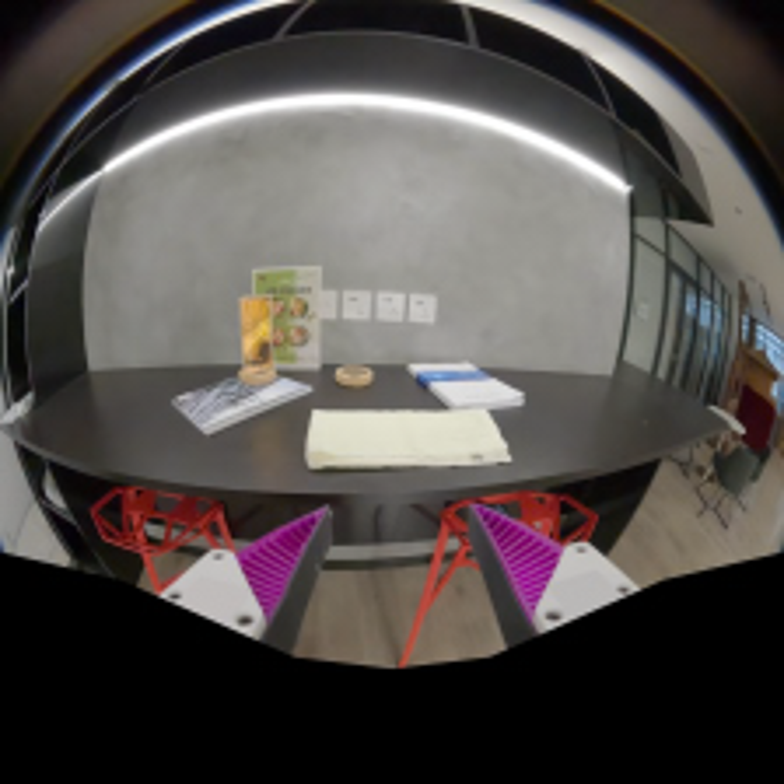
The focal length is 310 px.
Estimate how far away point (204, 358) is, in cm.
88.3
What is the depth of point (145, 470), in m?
0.376
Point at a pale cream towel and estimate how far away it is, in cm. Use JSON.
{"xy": [337, 439], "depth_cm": 52.7}
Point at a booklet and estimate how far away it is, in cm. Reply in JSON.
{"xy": [229, 400], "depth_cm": 63.7}
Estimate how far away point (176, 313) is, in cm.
80.9
